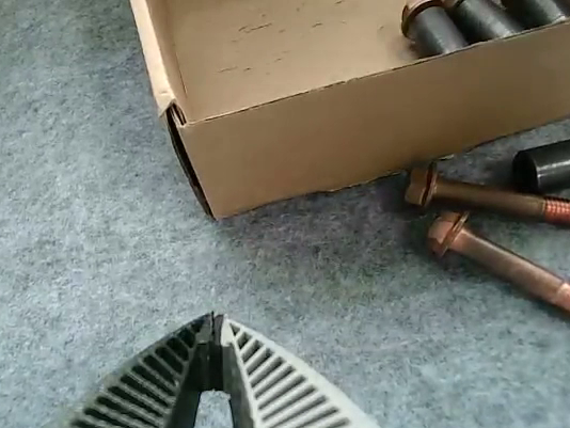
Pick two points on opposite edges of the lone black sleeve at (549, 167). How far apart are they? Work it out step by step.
Physical span ≈ 1.7 cm
Edges: (544, 146), (555, 191)
Span in pixels = √((555 − 544)² + (191 − 146)²) = 46 px
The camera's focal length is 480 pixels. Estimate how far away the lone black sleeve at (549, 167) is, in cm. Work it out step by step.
Depth = focal length × physical span ÷ span in pixels = 480 × 1.7 ÷ 46 = 17.7 cm
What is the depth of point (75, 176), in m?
0.225
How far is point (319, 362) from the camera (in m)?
0.167
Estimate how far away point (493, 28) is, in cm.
19.7
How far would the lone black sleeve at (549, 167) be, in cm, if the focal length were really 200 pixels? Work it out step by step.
Depth = focal length × physical span ÷ span in pixels = 200 × 1.7 ÷ 46 = 7.4 cm
